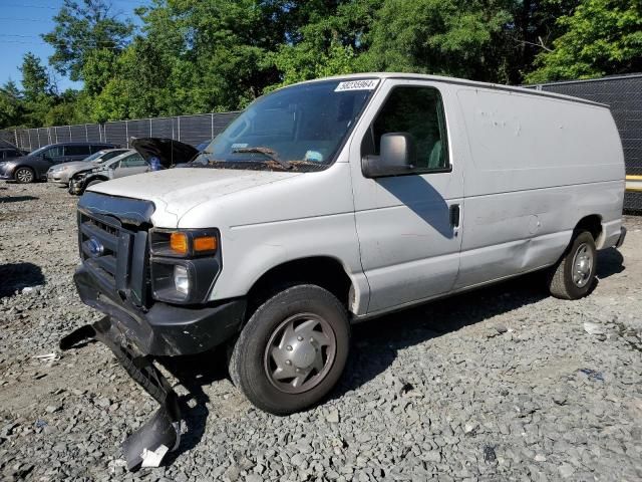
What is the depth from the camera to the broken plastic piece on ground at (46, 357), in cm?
428.9
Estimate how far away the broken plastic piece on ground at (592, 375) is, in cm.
399.2
